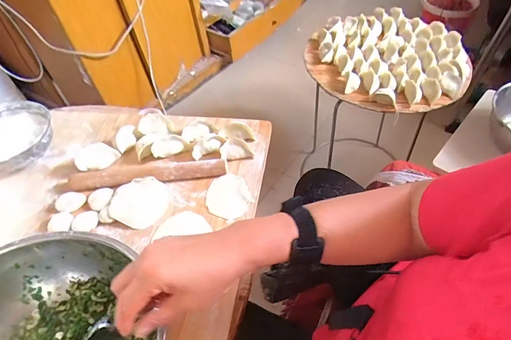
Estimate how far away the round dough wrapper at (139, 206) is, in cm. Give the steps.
Endpoints: (153, 177), (127, 226)
Real span ≈ 8.7 cm
Apparent span = sqrt((153 - 127)^2 + (226 - 177)^2) = 55 px
Focal length ≈ 350 px
Depth = focal length * real span / apparent span = 350 * 8.7 / 55 = 55.4 cm
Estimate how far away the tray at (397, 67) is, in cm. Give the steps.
Endpoints: (312, 35), (467, 86)
Real span ≈ 40.7 cm
Apparent span = sqrt((467 - 312)^2 + (86 - 35)^2) = 163 px
Depth = focal length * real span / apparent span = 350 * 40.7 / 163 = 87.4 cm
